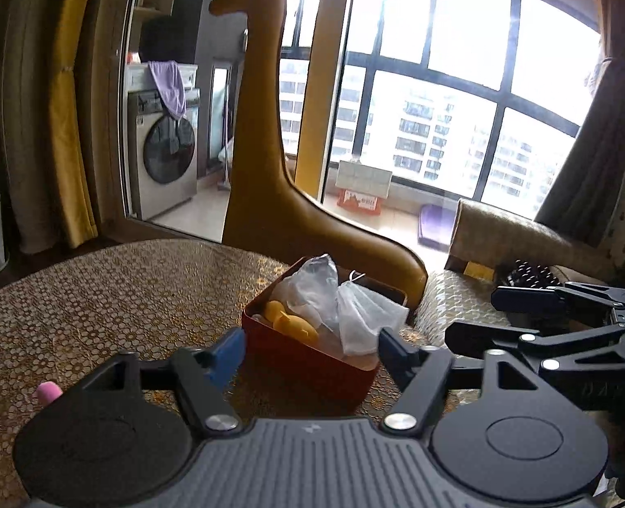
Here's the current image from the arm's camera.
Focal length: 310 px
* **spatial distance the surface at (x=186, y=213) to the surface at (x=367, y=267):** 1.52 m
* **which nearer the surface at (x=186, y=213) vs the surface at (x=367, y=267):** the surface at (x=367, y=267)
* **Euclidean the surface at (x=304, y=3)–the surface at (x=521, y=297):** 2.80 m
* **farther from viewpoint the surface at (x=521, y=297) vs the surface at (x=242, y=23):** the surface at (x=242, y=23)
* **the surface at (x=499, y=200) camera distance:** 2.19 m
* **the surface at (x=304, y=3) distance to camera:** 1.94 m
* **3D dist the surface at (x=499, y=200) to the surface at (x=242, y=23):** 2.63 m
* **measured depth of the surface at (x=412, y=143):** 2.23 m
